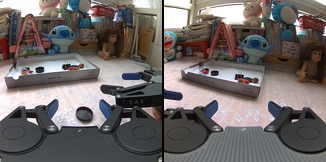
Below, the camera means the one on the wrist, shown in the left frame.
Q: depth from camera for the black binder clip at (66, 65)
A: 36.0 centimetres.
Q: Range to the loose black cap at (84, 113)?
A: 17.4 centimetres.
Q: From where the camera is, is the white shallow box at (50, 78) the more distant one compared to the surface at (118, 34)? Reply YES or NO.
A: NO.
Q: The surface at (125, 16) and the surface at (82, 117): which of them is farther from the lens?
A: The surface at (125, 16).
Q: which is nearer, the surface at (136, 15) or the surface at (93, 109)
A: The surface at (93, 109).
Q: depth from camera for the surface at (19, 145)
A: 3.5 centimetres.
